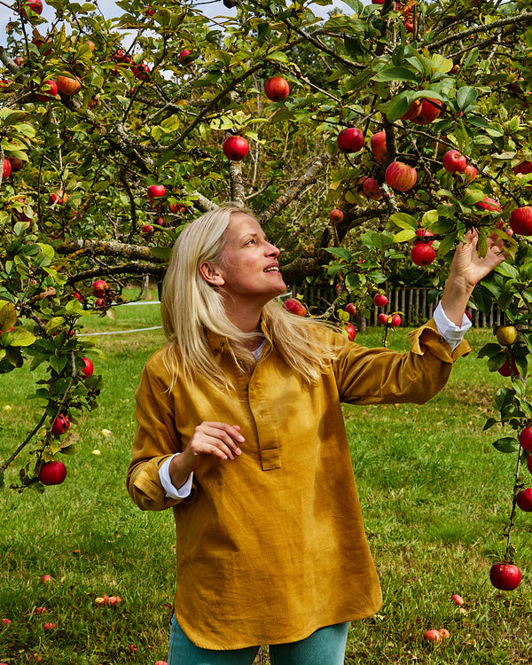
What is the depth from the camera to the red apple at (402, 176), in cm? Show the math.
Edges: (384, 176), (416, 176)
Actual size across the line of sight: about 8.4 cm
Size in pixels = 416 - 384 = 32 px
Focal length: about 630 px
Distance from the camera = focal length * actual size / size in pixels = 630 * 8.4 / 32 = 165.4 cm
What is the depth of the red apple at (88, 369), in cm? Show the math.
Edges: (86, 357), (84, 378)
Actual size across the line of sight: about 7.6 cm
Size in pixels = sqrt((86 - 84)^2 + (378 - 357)^2) = 21 px
Distance from the camera = focal length * actual size / size in pixels = 630 * 7.6 / 21 = 228.0 cm
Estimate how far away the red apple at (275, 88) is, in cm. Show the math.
Edges: (277, 76), (277, 102)
Actual size across the line of sight: about 7.5 cm
Size in pixels = 102 - 76 = 26 px
Distance from the camera = focal length * actual size / size in pixels = 630 * 7.5 / 26 = 181.7 cm
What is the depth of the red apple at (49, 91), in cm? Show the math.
Edges: (54, 81), (42, 101)
Actual size across the line of sight: about 7.4 cm
Size in pixels = sqrt((54 - 42)^2 + (101 - 81)^2) = 23 px
Distance from the camera = focal length * actual size / size in pixels = 630 * 7.4 / 23 = 202.7 cm
